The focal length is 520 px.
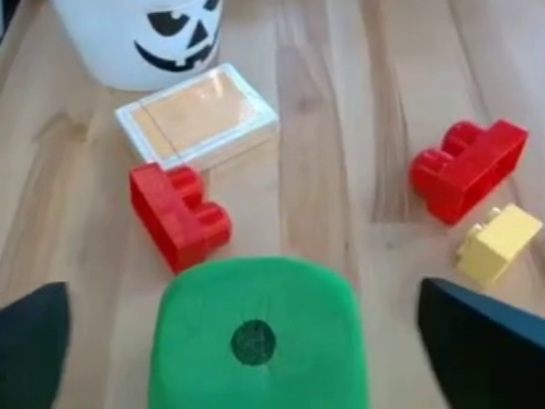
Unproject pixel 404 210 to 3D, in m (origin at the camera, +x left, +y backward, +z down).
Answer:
(-0.078, -0.325, 0.004)

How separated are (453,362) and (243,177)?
25.0 cm

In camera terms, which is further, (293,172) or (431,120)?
(431,120)

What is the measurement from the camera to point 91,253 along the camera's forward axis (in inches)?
11.86

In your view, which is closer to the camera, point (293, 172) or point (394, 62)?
point (293, 172)

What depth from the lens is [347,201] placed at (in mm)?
328

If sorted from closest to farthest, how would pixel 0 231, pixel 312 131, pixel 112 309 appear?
pixel 112 309
pixel 0 231
pixel 312 131

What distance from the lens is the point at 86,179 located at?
335 millimetres

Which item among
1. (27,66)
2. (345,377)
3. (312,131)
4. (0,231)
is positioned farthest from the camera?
(27,66)

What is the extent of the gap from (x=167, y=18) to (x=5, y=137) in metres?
0.15

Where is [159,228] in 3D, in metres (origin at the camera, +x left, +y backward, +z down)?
(0.064, -0.286, 0.013)

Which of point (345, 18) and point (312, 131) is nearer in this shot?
point (312, 131)

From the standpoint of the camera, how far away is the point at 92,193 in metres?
0.33

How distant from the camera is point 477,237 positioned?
27.7 centimetres

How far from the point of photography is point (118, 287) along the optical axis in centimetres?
28.9

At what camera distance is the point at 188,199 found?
0.987 ft

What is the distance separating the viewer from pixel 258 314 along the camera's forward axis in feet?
0.65

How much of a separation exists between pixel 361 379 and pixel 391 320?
99mm

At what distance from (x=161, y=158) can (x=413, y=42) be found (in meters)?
0.23

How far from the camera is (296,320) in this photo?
0.20 metres

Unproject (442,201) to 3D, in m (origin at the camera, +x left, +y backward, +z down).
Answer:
(-0.096, -0.312, -0.002)

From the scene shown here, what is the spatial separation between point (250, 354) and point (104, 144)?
0.727ft
